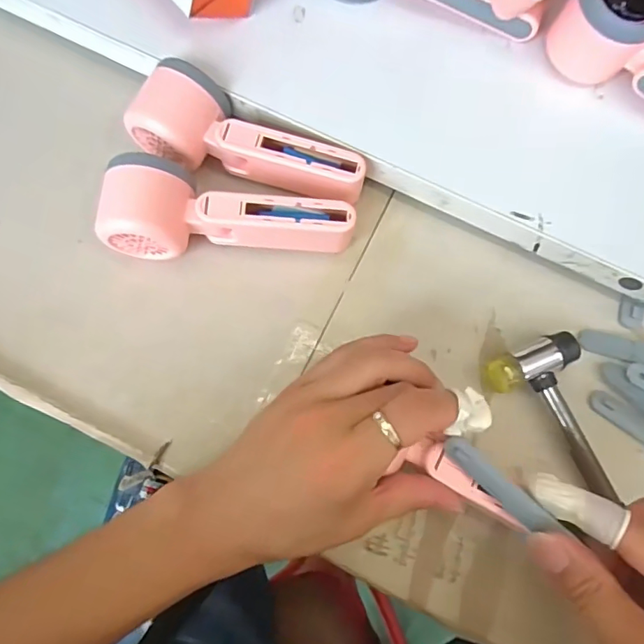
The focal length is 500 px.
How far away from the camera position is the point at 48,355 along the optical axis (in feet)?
1.122

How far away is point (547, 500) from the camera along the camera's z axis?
0.252 metres

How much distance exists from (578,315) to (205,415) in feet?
0.868

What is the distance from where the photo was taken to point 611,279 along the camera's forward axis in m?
0.331

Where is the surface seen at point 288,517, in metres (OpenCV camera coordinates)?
(-0.017, 0.097, 0.245)

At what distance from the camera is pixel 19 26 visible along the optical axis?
15.60 inches

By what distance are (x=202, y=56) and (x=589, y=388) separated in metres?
0.352

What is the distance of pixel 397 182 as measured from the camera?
0.345 m

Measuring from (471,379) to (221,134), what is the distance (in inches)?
9.28

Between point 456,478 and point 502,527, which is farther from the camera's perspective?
point 502,527

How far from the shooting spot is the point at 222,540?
0.826ft

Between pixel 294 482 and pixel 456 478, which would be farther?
pixel 456 478

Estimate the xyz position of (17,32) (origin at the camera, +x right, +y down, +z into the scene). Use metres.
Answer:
(-0.244, -0.231, 0.396)

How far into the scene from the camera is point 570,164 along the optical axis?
0.363m

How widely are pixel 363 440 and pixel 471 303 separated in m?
0.161

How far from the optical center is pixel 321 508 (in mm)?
239

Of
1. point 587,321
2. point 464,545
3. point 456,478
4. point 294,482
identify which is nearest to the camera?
point 294,482

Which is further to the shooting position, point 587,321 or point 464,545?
point 587,321

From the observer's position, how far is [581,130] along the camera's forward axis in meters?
0.359

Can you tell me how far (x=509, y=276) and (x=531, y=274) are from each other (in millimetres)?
16

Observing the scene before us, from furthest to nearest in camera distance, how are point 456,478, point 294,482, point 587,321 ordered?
point 587,321 > point 456,478 > point 294,482

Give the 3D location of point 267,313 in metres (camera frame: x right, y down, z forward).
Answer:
(-0.038, -0.006, 0.350)

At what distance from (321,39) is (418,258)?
0.591 ft
